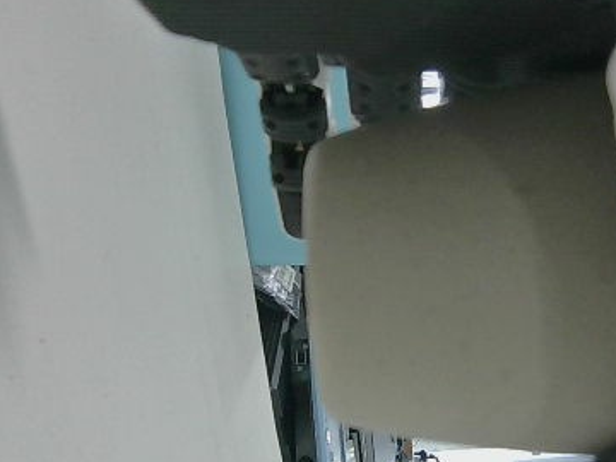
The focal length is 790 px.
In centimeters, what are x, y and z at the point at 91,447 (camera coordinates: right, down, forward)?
(-8.2, 8.3, 30.7)

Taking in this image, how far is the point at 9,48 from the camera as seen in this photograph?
0.278 m

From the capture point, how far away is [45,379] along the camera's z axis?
277mm

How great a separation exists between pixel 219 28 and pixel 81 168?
24.5 cm

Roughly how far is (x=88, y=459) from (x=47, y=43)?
0.155 meters

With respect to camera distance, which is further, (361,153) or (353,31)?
(361,153)

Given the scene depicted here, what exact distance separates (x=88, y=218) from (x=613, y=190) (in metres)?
0.261

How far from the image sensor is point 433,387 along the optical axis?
0.349 ft

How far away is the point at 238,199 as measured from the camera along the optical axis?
1.939 ft

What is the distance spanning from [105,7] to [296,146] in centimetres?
23.0

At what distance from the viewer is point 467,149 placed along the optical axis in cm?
10.7

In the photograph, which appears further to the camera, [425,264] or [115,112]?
[115,112]

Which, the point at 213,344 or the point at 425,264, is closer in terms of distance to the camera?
the point at 425,264

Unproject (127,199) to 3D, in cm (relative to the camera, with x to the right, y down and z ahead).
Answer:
(-8.1, -1.4, 37.0)

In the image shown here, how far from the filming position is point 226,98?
1.900 ft

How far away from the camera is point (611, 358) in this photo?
9.5 cm

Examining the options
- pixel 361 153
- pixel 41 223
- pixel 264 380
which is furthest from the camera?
pixel 264 380

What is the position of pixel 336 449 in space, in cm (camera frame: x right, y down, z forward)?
(3.0, 23.4, 83.8)

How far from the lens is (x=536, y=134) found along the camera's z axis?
0.339ft

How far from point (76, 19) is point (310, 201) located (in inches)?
9.90

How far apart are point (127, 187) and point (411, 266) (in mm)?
284

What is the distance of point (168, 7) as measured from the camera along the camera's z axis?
90 mm

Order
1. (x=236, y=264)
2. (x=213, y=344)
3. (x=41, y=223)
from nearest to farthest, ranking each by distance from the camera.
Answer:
(x=41, y=223)
(x=213, y=344)
(x=236, y=264)
